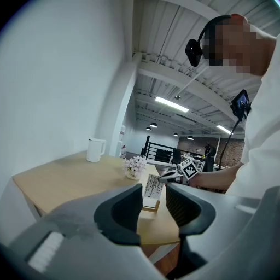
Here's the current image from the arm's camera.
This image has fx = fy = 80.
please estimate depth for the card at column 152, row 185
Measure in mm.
394 mm.
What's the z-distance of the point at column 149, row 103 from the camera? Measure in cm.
347.4 cm.
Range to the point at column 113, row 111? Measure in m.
1.437 m.
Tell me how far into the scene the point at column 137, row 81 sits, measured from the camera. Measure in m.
2.545 m.
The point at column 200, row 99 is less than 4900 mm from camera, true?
Yes.
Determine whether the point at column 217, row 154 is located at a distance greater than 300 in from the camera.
No.
